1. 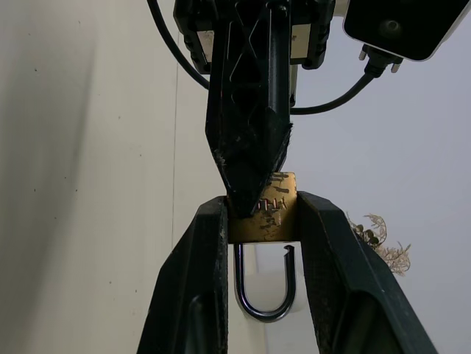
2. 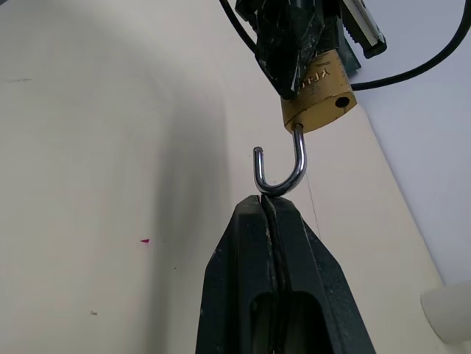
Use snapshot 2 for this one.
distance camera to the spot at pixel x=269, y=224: 75 millimetres
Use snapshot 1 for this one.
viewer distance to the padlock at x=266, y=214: 95 millimetres
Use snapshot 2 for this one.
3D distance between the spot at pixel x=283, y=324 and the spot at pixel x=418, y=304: 460 millimetres
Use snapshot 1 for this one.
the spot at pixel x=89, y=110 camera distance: 249 millimetres
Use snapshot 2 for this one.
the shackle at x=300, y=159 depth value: 97 millimetres
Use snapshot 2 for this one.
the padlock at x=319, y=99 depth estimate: 101 millimetres
